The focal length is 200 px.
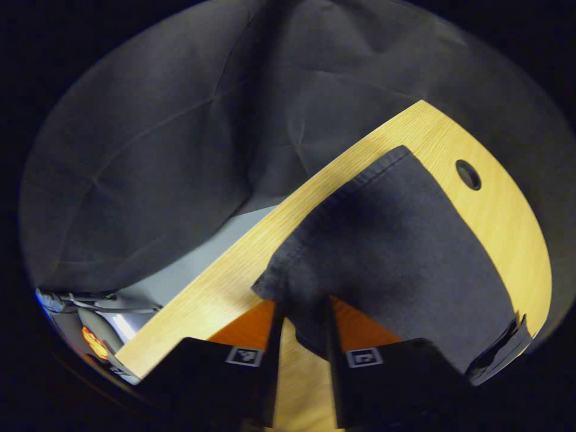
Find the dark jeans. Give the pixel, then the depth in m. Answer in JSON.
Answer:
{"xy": [401, 252], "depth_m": 0.130}

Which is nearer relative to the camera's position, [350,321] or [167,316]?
[350,321]

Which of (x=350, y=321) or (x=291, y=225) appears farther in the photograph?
(x=291, y=225)

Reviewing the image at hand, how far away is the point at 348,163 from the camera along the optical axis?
0.161 meters

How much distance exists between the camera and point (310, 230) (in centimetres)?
13.8

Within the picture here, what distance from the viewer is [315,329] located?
0.397 ft

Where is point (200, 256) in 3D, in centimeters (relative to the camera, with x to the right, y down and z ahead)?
(-42.1, 21.4, 82.8)

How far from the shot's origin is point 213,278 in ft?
0.457

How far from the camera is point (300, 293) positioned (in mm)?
128

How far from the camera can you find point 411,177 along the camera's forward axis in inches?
5.88

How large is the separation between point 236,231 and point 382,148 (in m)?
0.754

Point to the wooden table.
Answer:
[491,216]

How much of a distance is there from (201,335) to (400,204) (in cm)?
21.8

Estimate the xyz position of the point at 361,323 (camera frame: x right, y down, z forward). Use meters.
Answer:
(0.038, 0.066, 0.083)

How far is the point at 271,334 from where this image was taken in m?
0.079

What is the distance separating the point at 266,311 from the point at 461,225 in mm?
199

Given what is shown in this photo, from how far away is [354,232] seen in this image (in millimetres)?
137
